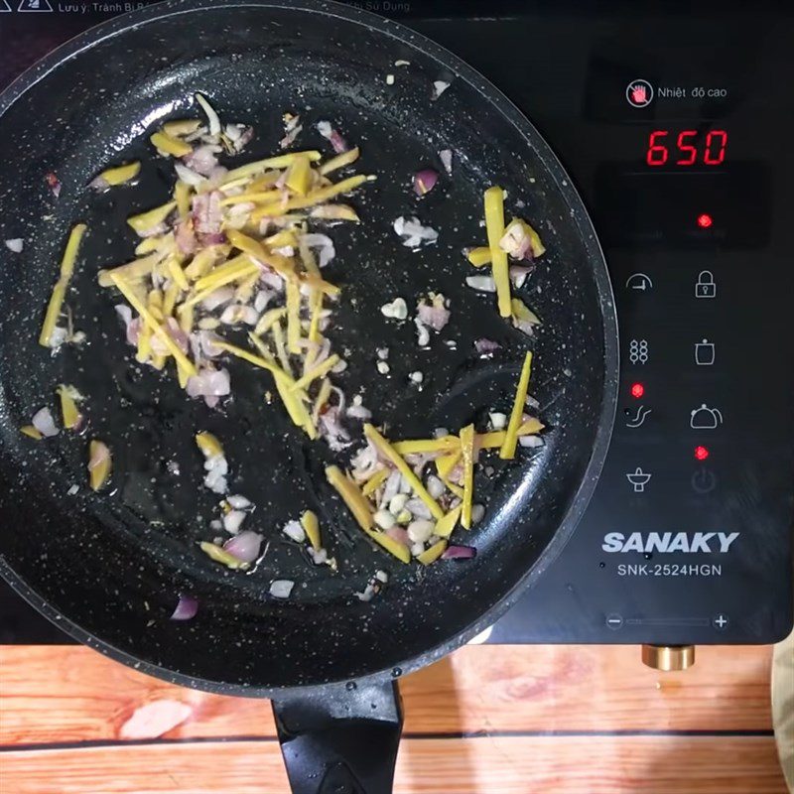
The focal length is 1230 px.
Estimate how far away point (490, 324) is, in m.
0.553
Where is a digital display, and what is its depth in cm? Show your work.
Location: (686, 148)
Edges: (645, 149), (727, 147)
Apparent span = sqrt((727 - 645)**2 + (149 - 147)**2) = 82 px
Physical span ~ 3.4 cm
Depth = focal length * physical span / apparent span = 1230 * 3.4 / 82 = 51.0 cm
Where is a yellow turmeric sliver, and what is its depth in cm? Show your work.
Location: (494, 246)
Edges: (491, 188), (505, 316)
Apparent span = sqrt((505 - 491)**2 + (316 - 188)**2) = 129 px
Physical span ~ 5.7 cm
Depth = focal length * physical span / apparent span = 1230 * 5.7 / 129 = 54.3 cm
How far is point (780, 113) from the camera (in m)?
0.515
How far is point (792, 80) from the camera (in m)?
0.512
